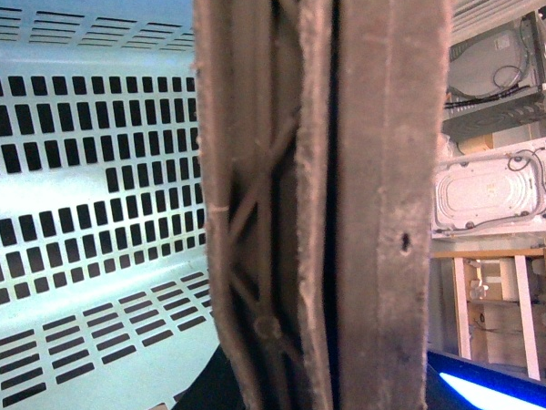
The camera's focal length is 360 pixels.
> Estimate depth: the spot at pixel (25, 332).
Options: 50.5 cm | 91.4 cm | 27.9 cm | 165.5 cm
27.9 cm
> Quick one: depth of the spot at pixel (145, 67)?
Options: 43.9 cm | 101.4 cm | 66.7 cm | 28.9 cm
28.9 cm
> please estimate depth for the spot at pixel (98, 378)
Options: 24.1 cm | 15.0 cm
24.1 cm
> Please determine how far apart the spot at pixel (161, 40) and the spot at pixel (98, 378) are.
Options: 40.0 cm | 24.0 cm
24.0 cm
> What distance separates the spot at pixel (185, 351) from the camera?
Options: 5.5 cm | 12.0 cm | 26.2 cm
26.2 cm
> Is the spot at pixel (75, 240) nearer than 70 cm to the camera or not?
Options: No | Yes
Yes
